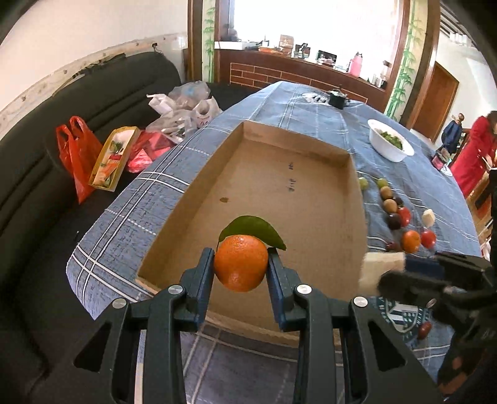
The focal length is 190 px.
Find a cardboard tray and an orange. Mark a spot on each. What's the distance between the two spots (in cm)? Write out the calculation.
Cardboard tray: pixel (292, 180), depth ≈ 28.1 cm
Orange: pixel (240, 258), depth ≈ 9.9 cm
Gap across the image ≈ 10.3 cm
Depth gap = 28.1 - 9.9 = 18.2 cm
Straight-line distance = √(gap across the image² + depth gap²) = √(10.3² + 18.2²) = 20.9 cm
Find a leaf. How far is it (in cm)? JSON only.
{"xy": [254, 226], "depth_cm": 11.6}
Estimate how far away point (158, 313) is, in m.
0.063
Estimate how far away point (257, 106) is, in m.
0.446
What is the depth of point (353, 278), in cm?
17.0
